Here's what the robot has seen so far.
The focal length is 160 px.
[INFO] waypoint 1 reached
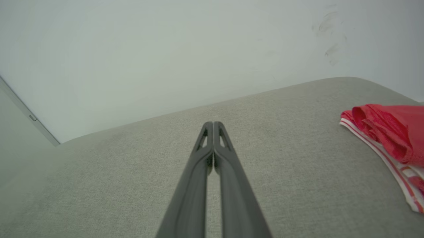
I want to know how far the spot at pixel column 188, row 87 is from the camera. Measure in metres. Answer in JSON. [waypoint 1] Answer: {"result_m": 0.667}
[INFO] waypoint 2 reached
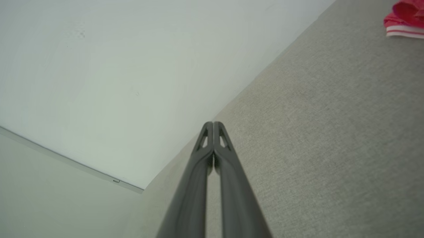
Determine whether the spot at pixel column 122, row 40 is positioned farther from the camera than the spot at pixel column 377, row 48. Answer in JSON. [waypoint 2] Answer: {"result": true}
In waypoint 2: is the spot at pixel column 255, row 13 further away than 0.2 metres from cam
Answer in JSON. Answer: {"result": true}
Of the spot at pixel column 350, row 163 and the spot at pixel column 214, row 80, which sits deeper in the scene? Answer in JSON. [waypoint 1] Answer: {"result": "spot at pixel column 214, row 80"}
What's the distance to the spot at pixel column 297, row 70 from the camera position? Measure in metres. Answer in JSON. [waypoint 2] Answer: {"result_m": 0.289}
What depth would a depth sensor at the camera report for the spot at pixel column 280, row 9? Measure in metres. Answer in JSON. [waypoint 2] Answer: {"result_m": 0.492}
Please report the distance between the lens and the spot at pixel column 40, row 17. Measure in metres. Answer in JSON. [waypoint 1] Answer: {"result_m": 0.582}
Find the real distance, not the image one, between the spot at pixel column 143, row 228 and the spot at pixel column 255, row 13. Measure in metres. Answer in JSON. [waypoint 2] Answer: {"result_m": 0.724}
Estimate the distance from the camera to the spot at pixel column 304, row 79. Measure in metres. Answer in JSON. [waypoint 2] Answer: {"result_m": 0.259}
